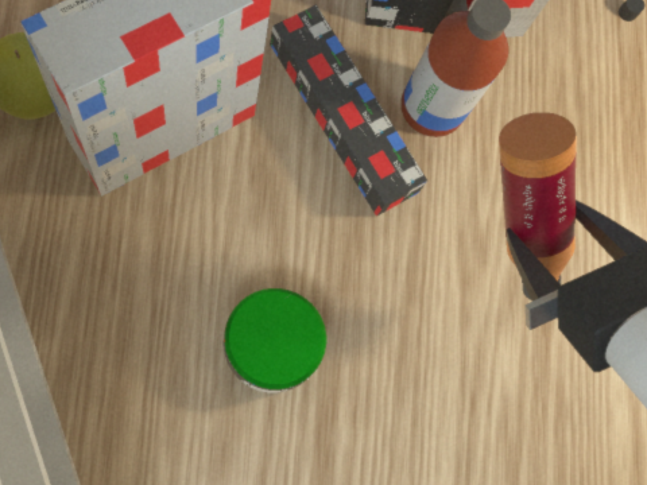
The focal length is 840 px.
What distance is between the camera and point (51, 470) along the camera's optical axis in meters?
0.646

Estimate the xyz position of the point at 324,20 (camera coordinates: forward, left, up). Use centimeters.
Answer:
(76.5, 0.0, 19.8)

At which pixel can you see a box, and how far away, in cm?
(347, 111), 74.5 cm

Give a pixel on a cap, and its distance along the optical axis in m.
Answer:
(631, 8), 0.837 m

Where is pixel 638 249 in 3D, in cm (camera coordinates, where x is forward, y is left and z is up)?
(55.6, -20.5, -0.5)

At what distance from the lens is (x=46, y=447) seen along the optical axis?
25.59 inches

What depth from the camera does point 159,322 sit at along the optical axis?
0.707 meters

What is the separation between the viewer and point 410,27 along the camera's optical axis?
2.654 ft

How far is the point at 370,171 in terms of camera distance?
73.2cm

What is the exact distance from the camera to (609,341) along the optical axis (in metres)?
0.525

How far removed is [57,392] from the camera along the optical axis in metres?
0.679

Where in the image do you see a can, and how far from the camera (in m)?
(274,340), 0.681 m

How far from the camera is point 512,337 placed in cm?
74.8

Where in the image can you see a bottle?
[457, 68]
